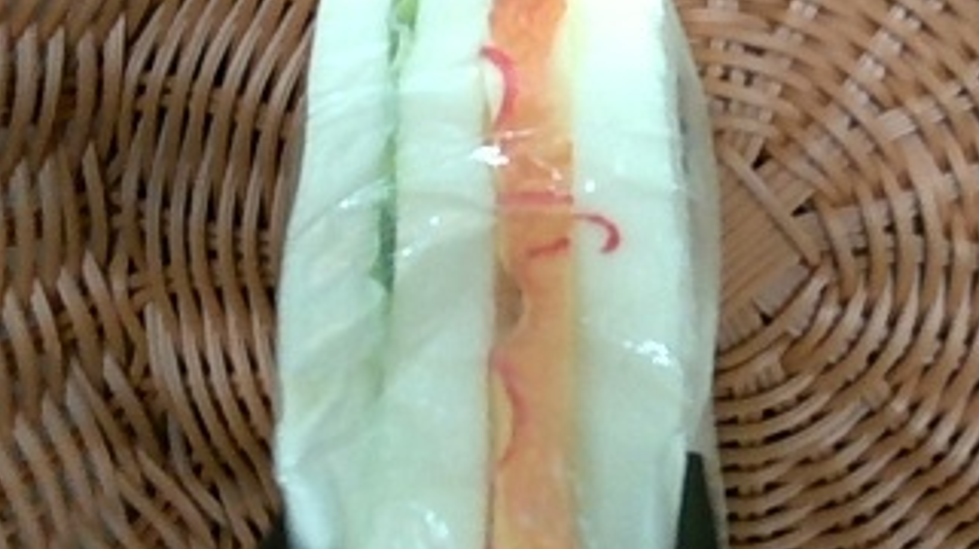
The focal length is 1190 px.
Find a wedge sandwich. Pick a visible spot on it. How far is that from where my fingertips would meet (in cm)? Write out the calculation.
Where the fingertips would meet: pixel (512, 514), depth ≈ 16.3 cm
Wedge sandwich: pixel (504, 272), depth ≈ 14.0 cm
Forward = object depth - fingertip depth = 14.0 - 16.3 = -2.3 cm
Right of the fingertips ≈ 0.1 cm
Down from the fingertips ≈ -3.6 cm
Distance = √(forward² + right² + down²) = √((-2.3)² + 0.1² + (-3.6)²) = 4.3 cm
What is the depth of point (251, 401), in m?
0.217
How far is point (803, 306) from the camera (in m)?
0.214
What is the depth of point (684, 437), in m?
0.135
